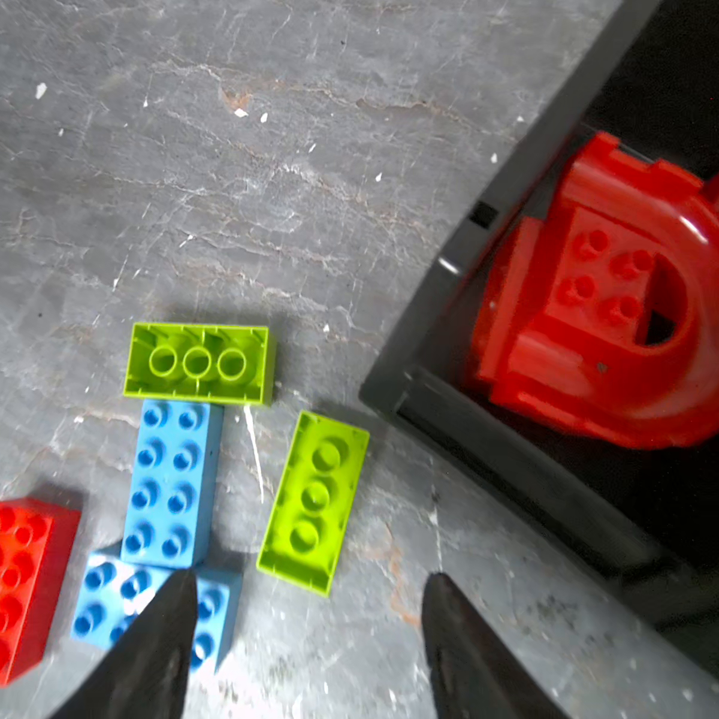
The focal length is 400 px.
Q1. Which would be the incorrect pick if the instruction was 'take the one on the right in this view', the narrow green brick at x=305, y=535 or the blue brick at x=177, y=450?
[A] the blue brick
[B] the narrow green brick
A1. A

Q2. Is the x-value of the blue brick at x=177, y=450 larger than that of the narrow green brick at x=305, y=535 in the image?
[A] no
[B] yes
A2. A

